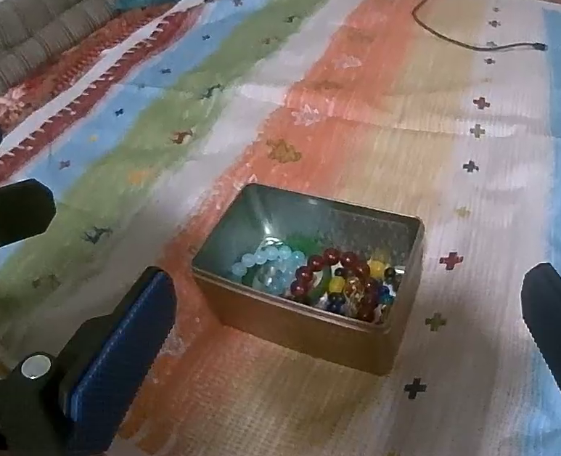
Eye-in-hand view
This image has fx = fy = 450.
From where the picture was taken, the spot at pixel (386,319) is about 25 cm away.
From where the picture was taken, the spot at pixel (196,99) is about 56 cm away.
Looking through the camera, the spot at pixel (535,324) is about 10 cm away.
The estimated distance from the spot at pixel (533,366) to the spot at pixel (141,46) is 74 cm.
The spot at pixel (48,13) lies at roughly 78 cm from the camera.
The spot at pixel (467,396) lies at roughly 26 cm from the camera.
